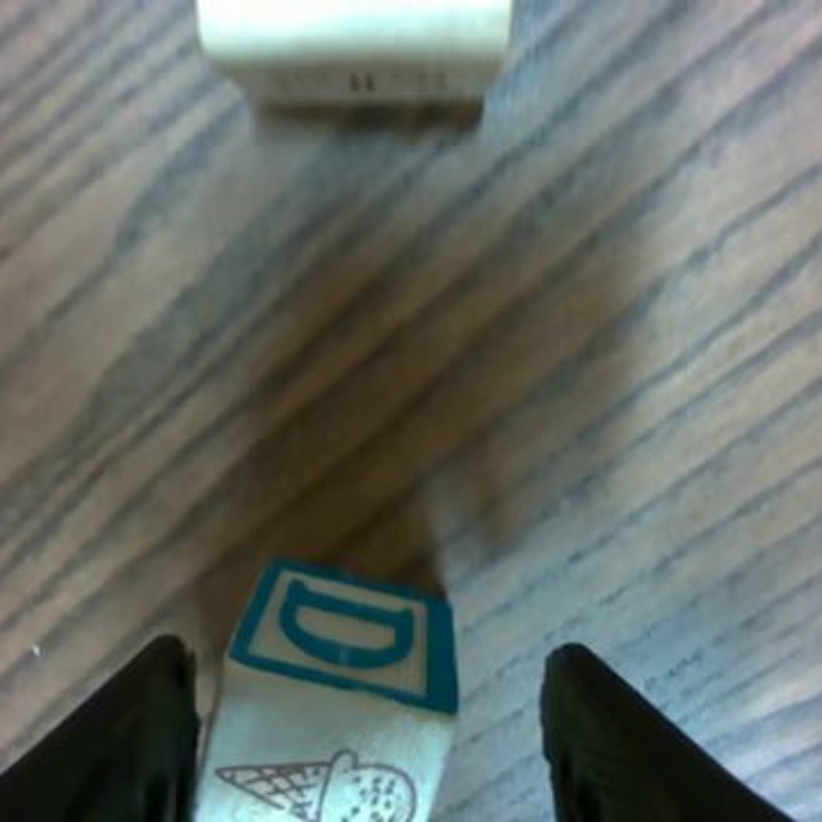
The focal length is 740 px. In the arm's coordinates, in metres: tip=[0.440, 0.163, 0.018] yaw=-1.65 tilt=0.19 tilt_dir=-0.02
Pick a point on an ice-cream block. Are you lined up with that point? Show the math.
Ice-cream block: at (332, 729)
Spot straight below the gripper: (387, 680)
Gap right in the picture ≈ -0.006 m
Gap up in the picture ≈ -0.001 m
Picture right, in the arm's axes = (cos(yaw), sin(yaw)) = (cos(-1.65), sin(-1.65)) = (-0.079, -0.997)
Picture up, in the arm's axes = (-sin(yaw), cos(yaw)) = (0.997, -0.079)
Move = gap right * picture right + gap up * picture up = -0.006 * (-0.079, -0.997) + (-0.001) * (0.997, -0.079) = (-0.001, 0.006) m
Goal = tip + move = (0.440, 0.163) + (-0.001, 0.006) = (0.439, 0.169) m
Distance to move = sqrt((-0.001)^2 + 0.006^2) = 0.006 m
Lined up (within 0.02 m)? 0.006 < 0.02, so yes
